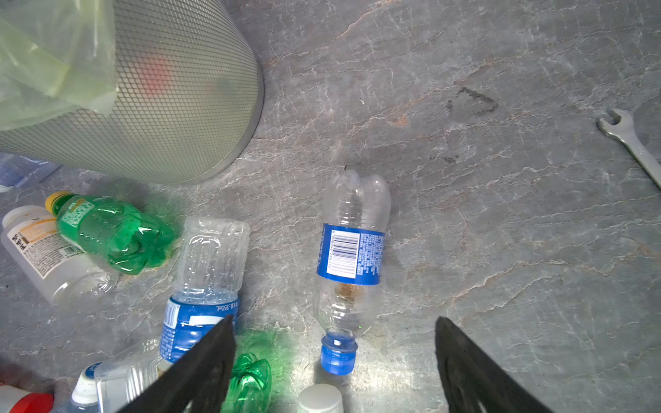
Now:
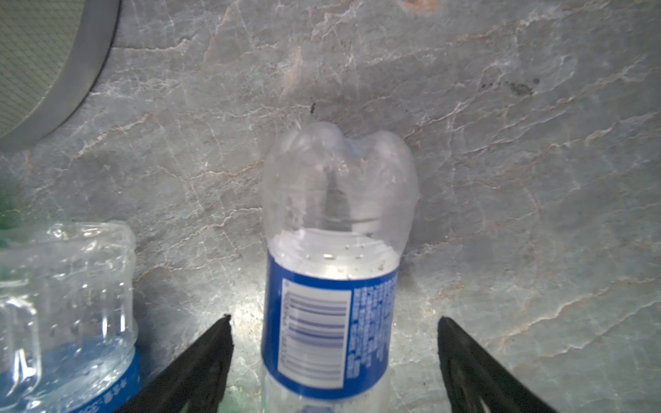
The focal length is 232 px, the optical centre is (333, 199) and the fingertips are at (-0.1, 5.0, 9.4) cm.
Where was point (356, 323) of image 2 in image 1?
[361, 248]
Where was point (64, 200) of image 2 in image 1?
[211, 210]
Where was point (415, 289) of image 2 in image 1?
[399, 265]
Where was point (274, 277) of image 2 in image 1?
[327, 231]
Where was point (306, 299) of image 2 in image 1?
[341, 237]
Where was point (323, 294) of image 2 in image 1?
[348, 234]
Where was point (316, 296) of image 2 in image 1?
[345, 235]
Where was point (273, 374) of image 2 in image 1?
[324, 275]
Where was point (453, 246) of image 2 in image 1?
[420, 240]
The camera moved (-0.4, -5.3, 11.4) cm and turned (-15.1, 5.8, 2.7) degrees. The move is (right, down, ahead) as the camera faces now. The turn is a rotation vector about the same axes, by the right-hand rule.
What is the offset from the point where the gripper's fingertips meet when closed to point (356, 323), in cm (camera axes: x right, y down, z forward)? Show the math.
Same point in image 1: (361, 248)
Lens distortion: small
With the camera's turn undone = (361, 248) rotated by (15.1, -5.8, -2.7) degrees = (338, 185)
Disparity in y = 185 - 323 = -138 px
Pixels from centre = 185 - 199 = -14 px
Depth = (focal length * move down - pixels from centre * move ahead) / disparity = (232 * (-5.3) - (-14) * 11.4) / (-138) = (-1229.6 - (-159.6)) / (-138) = -1070 / (-138) = 7.8 cm
Right of the camera ≈ 0.8 cm
Down from the camera ≈ 3.9 cm
From the fingertips = (right, down, depth) - fingertips = (0.8, 3.9, 7.8) - (-0.1, 5.0, 9.4) = (0.9, -1.1, -1.6) cm
If I closed now, would that point be between the fingertips? maybe
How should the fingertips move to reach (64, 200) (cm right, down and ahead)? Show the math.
Same point in image 1: (211, 210)
Lens distortion: small
With the camera's turn undone = (211, 210) rotated by (15.1, -5.8, -2.7) degrees = (175, 154)
Disparity in x = 175 - 64 = 111 px
Pixels from centre = 175 - 333 = -158 px
Depth = (focal length * move right - pixels from centre * move ahead) / disparity = (232 * (-0.4) - (-158) * 11.4) / 111 = (-92.8 - (-1801.2)) / 111 = 1708.4 / 111 = 15.4 cm
Right of the camera = (x - centre x) * depth / focal length = (64 - 333) * 15.4 / 232 = -17.9 cm
Down from the camera = (y - centre y) * depth / focal length = (200 - 199) * 15.4 / 232 = 0.1 cm
From the fingertips = (right, down, depth) - fingertips = (-17.9, 0.1, 15.4) - (-0.1, 5.0, 9.4) = (-17.8, -4.9, 6.0) cm
If I closed now, would that point be between the fingertips? no
